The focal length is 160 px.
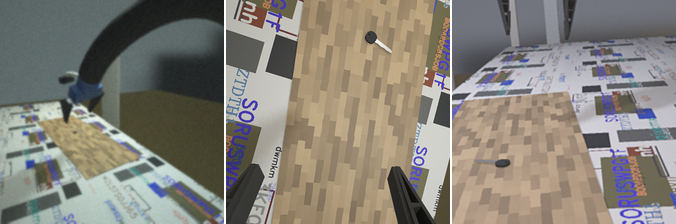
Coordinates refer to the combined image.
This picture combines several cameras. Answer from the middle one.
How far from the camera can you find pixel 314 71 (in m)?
0.26

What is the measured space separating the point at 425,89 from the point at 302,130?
230mm

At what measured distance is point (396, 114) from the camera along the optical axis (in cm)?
28.2

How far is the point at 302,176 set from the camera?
25.1cm

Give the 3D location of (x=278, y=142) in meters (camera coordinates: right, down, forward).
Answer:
(-0.094, 0.048, 0.251)

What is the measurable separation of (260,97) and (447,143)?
34.0 centimetres

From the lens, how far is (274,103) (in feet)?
0.83

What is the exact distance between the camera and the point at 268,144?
24.8 cm

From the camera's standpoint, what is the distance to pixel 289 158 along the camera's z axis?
0.25 meters

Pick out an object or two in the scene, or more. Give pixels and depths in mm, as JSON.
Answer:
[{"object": "key", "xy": [374, 40], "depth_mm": 277}]

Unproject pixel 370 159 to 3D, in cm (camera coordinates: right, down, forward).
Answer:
(5.6, 8.1, 27.1)

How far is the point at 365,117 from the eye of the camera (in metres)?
0.27

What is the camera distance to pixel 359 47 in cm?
27.6

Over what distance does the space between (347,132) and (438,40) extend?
0.24m
